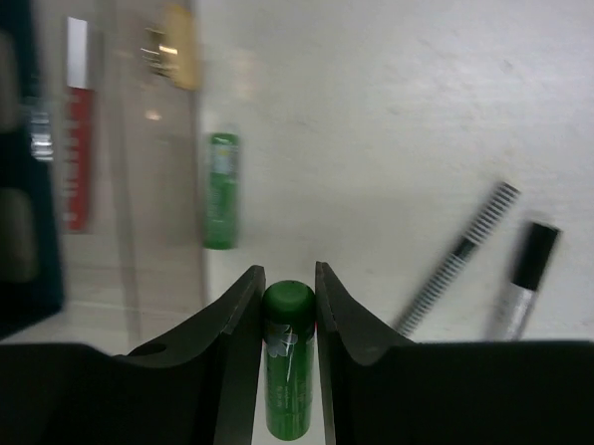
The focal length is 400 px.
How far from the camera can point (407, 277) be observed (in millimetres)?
225

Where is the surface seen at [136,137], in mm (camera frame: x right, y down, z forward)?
(-104, -55, 255)

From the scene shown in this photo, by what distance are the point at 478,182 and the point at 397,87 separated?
0.220ft

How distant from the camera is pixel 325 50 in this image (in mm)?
216

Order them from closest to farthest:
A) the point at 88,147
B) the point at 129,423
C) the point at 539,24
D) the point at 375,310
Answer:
the point at 129,423 → the point at 539,24 → the point at 375,310 → the point at 88,147

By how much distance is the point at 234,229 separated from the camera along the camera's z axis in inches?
9.64

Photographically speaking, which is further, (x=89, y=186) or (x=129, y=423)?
(x=89, y=186)

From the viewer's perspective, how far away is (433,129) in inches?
8.21

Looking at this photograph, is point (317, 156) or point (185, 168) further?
point (185, 168)

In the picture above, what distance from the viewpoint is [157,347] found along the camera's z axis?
0.074 m

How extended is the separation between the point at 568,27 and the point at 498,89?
40mm

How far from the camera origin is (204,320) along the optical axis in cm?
9.2

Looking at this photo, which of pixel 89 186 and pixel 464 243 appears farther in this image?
pixel 89 186

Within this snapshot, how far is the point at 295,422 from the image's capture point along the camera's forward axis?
148mm

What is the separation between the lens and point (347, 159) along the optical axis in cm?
22.3

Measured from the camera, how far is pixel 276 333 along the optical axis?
13.1cm

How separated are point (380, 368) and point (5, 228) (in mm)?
336

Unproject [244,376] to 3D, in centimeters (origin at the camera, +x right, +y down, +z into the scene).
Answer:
(-1.2, 3.7, 9.3)

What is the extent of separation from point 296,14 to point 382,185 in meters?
0.106

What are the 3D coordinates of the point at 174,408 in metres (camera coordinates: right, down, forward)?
(-0.016, 0.025, 0.053)

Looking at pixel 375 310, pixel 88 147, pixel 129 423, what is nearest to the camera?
pixel 129 423

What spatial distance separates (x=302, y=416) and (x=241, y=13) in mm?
211
